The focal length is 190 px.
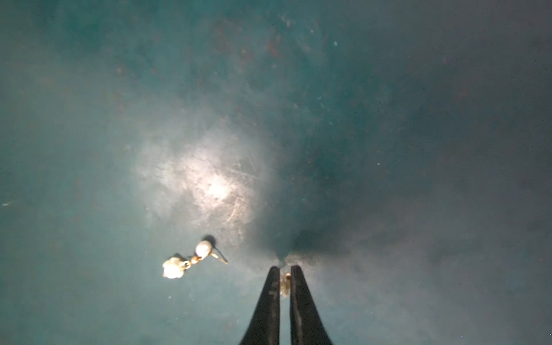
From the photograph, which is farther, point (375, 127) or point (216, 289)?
point (216, 289)

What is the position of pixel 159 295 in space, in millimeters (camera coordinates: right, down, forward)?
(-75, 74, 123)

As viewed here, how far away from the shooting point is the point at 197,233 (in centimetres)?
11.4

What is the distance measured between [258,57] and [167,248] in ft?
0.371

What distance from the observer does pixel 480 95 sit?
0.309 feet

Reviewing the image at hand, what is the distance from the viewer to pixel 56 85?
0.100 m

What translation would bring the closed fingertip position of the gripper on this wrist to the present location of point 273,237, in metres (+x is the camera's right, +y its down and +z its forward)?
(-0.007, -0.015, 0.018)

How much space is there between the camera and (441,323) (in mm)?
121

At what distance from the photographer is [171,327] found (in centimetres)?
12.8

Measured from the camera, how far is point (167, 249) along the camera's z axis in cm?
11.6

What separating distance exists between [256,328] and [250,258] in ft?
0.166

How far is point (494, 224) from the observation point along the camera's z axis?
0.350ft

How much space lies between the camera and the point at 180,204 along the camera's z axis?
0.110 meters

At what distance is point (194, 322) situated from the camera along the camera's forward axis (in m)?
0.126

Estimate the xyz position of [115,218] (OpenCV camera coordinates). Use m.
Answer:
(-0.095, 0.027, 0.113)

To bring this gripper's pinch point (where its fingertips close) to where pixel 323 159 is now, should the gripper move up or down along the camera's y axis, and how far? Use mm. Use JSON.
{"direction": "up", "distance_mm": 56}

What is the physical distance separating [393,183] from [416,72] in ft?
0.170

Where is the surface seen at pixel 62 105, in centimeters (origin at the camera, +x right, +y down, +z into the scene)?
(-11.3, -3.2, 10.2)

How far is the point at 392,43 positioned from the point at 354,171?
59 millimetres

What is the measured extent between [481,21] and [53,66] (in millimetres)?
207

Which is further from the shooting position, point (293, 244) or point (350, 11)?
point (293, 244)

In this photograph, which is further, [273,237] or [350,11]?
[273,237]

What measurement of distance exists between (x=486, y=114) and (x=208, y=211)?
0.151 metres

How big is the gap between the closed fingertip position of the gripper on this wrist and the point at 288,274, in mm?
23

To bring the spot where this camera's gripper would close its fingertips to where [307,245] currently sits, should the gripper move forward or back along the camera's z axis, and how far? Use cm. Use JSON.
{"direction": "forward", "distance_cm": 1.8}
